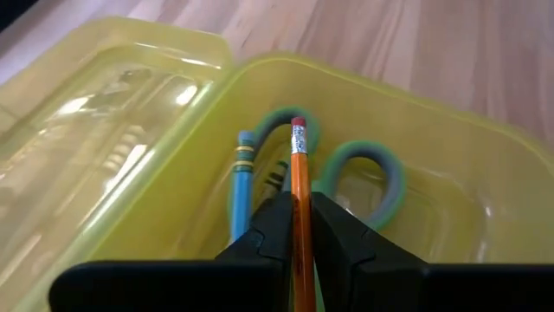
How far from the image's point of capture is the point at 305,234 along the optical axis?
0.304 feet

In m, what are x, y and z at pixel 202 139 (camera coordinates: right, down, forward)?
(-0.039, -0.009, 0.144)

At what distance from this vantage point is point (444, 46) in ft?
0.605

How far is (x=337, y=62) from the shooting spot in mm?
184

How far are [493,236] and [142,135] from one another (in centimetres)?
18.9

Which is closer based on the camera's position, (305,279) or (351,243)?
(351,243)

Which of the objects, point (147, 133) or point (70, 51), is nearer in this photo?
point (147, 133)

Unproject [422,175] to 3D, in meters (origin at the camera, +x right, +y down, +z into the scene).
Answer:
(0.072, 0.009, 0.141)

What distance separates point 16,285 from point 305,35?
0.215 metres

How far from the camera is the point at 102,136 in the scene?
0.549 ft

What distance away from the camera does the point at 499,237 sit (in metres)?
0.124

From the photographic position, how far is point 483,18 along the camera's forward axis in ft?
0.638

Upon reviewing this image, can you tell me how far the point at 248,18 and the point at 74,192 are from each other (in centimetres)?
16.4

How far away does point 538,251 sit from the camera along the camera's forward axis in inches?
4.76

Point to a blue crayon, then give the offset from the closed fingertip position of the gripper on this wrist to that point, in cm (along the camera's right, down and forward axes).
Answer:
[241, 177], offset (-2.7, -1.1, 1.4)

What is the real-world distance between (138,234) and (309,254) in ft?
0.272

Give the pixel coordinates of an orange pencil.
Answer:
(299,160)

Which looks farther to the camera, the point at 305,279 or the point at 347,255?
the point at 305,279

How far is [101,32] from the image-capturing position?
0.214 m
